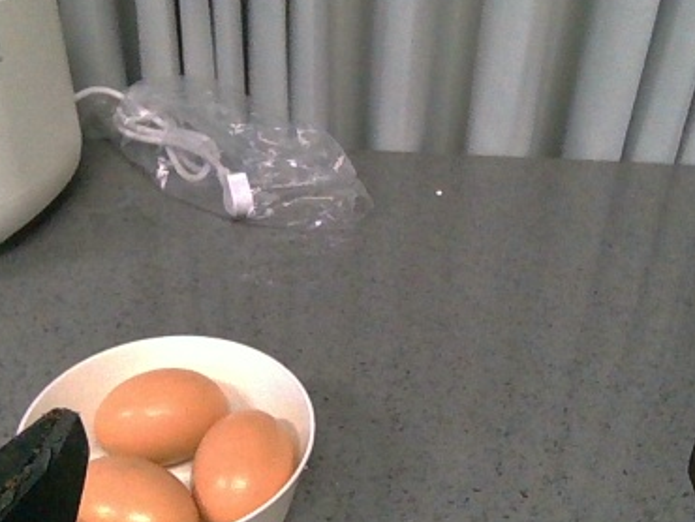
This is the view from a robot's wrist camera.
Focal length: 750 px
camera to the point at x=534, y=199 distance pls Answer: 612 millimeters
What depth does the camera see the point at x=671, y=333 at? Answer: 452 millimeters
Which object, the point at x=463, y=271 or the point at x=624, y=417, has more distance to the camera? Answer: the point at x=463, y=271
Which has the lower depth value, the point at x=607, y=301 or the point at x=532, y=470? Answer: the point at x=532, y=470
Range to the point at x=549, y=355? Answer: 427 millimeters
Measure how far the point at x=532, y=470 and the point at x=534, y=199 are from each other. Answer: 309 millimeters
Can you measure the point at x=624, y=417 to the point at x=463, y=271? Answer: 157 millimeters
